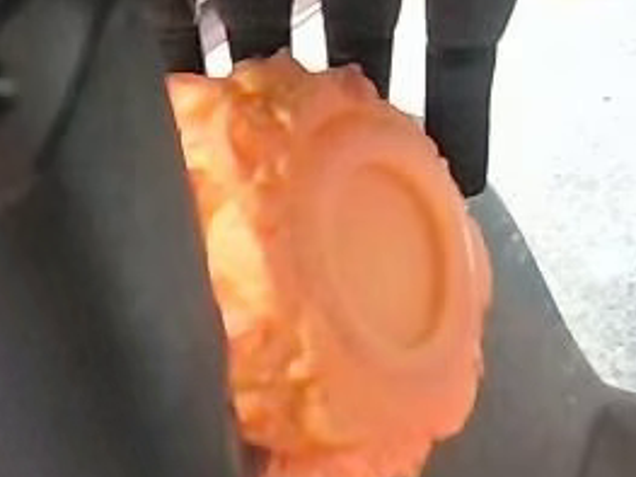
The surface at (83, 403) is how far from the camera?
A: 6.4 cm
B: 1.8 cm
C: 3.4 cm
A
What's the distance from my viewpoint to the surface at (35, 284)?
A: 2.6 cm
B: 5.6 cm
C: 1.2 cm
B
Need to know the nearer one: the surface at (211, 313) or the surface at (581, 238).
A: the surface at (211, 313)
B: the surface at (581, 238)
A
